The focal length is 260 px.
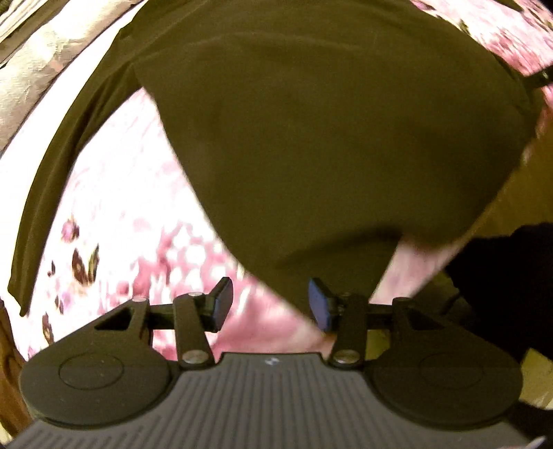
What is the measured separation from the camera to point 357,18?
0.806 feet

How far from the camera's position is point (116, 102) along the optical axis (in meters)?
0.29

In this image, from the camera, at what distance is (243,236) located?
23.8 centimetres

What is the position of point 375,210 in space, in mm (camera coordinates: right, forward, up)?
(85, 213, 15)

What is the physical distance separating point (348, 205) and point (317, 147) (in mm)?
61

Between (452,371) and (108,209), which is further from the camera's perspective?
(108,209)

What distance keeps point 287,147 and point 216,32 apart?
0.22 m

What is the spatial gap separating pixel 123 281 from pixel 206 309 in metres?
0.22

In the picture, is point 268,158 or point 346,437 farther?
point 268,158

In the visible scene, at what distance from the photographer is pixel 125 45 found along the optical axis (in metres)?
0.32

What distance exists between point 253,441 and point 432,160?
252 mm

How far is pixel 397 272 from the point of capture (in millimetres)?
215

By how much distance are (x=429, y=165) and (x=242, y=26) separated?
0.30 m

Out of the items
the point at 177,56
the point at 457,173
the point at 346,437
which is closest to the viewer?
the point at 346,437

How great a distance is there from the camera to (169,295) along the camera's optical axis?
24.6cm

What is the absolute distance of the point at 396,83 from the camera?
220 millimetres

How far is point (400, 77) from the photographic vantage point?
0.22 metres

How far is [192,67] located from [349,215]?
0.864 feet

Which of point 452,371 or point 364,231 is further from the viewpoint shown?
point 364,231

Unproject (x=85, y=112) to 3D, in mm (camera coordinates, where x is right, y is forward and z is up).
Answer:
(-291, 284, 177)

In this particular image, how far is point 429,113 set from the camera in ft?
0.69

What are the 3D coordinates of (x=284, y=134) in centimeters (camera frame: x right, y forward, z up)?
(0.8, 23.7, 9.0)

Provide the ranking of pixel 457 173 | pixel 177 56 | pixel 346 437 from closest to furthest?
pixel 346 437 < pixel 457 173 < pixel 177 56
